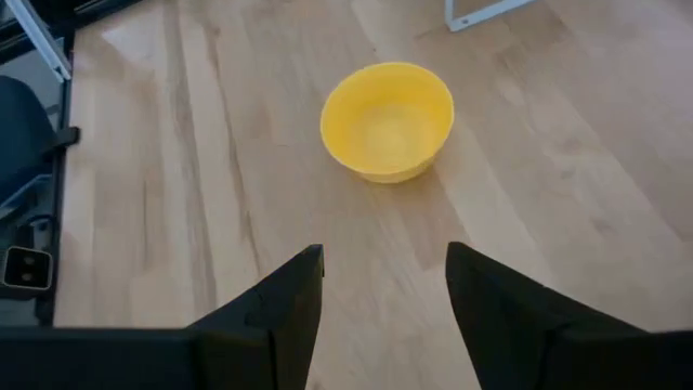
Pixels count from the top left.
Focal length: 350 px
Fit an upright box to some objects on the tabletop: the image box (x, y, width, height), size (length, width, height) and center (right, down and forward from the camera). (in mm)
- yellow bowl: [321, 63, 133, 120], [114, 110, 45], [40, -65, 336] mm

